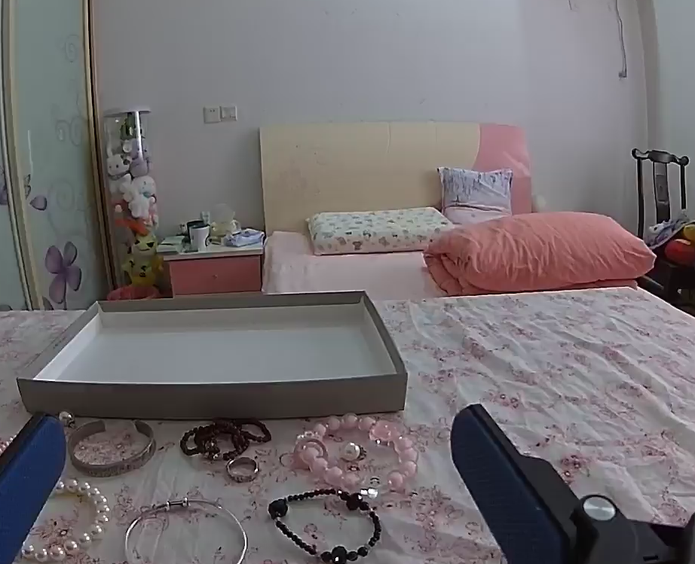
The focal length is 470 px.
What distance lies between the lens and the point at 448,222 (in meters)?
2.147

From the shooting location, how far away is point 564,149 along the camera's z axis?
2568 millimetres

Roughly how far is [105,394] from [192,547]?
16.2 cm

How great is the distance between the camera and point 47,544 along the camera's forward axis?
0.198 m

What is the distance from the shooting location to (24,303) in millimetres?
1455

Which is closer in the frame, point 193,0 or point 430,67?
point 193,0

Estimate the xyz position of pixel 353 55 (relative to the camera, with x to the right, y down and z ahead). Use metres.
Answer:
(0.073, -1.188, 2.256)

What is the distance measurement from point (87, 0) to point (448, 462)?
270.6 centimetres

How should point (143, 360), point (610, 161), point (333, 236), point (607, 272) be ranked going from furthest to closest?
1. point (610, 161)
2. point (333, 236)
3. point (607, 272)
4. point (143, 360)

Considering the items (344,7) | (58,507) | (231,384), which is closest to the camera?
(58,507)

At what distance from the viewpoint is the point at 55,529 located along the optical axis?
21.0 cm

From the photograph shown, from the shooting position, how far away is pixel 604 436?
0.313 m

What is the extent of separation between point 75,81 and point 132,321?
2023mm

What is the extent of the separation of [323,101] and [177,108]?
2.502ft

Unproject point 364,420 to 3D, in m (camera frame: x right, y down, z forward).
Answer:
(0.015, 0.103, 0.338)

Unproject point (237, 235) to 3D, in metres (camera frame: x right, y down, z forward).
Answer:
(-0.541, -0.232, 2.244)

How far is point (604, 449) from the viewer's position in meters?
0.296

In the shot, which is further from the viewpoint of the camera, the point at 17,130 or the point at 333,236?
the point at 333,236

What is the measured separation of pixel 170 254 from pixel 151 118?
0.770 m

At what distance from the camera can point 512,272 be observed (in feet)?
4.217

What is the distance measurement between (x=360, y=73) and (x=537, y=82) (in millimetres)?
1090

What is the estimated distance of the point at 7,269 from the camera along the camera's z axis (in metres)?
1.340

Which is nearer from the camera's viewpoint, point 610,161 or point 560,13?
point 560,13
